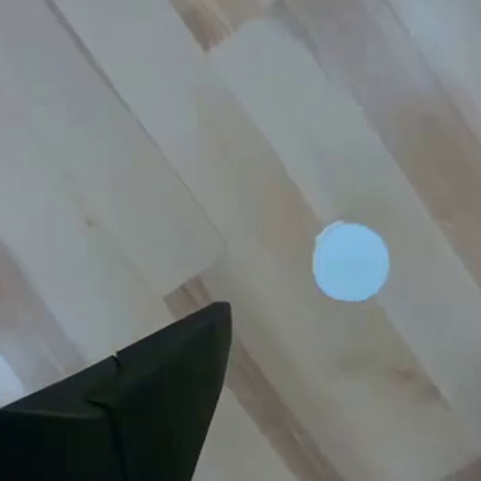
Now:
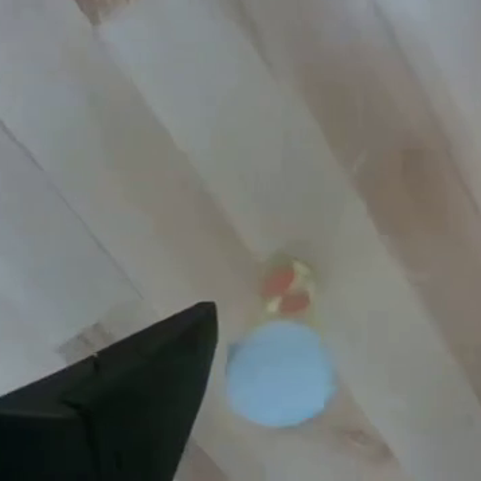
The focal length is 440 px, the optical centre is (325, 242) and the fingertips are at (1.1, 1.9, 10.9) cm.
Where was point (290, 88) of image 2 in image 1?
[344, 89]
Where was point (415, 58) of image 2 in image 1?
[435, 62]
